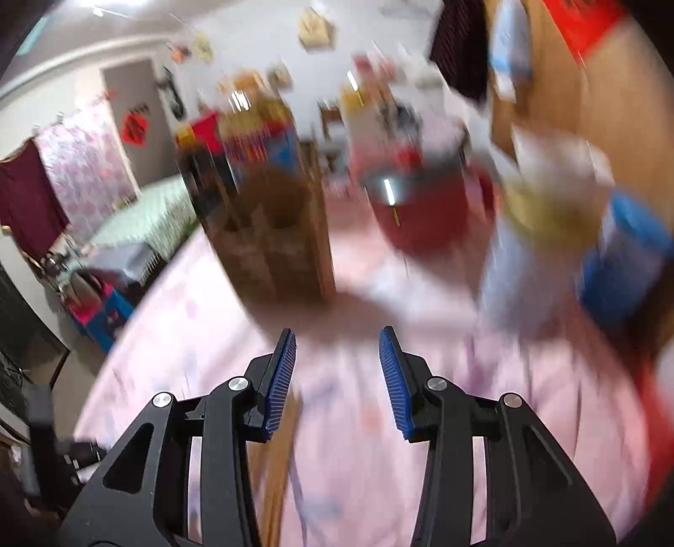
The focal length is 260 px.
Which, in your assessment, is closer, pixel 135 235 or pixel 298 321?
pixel 298 321

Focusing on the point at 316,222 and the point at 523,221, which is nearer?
the point at 523,221

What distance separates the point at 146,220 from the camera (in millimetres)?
1409

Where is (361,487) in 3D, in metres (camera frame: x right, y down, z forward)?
(0.023, 0.212, 0.185)

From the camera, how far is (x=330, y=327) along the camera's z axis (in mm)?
339

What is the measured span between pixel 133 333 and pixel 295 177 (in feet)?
1.323

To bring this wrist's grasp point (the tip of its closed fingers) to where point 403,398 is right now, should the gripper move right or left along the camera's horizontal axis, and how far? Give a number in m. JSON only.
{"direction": "right", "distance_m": 0.020}

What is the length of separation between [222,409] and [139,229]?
6.109 ft

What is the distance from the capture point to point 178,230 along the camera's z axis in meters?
1.534

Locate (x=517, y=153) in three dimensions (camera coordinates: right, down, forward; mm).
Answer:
(185, -119, 200)

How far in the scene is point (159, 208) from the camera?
57.80 inches

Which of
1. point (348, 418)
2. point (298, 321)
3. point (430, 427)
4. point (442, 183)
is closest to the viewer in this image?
point (430, 427)

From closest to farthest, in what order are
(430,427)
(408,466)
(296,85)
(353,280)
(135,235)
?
(430,427)
(408,466)
(353,280)
(135,235)
(296,85)

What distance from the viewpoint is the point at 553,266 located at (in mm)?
188

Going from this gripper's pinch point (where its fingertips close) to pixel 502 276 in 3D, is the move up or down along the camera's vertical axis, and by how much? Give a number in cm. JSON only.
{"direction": "up", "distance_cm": 2.9}

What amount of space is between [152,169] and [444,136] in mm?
2866

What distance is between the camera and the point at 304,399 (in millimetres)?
268

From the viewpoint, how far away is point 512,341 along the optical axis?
270 millimetres

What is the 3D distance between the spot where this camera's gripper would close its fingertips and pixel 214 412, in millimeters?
77

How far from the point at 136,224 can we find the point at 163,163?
1401 mm

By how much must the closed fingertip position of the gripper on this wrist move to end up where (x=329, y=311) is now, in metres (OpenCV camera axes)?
(-0.013, 0.022, 0.230)

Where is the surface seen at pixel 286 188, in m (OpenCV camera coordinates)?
(-0.064, -0.102, 0.312)

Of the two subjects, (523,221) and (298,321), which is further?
(298,321)

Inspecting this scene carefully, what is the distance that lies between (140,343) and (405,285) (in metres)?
0.460

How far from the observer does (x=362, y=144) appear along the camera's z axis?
451 mm

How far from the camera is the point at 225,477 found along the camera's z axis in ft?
0.135

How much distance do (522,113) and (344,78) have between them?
6.206 feet
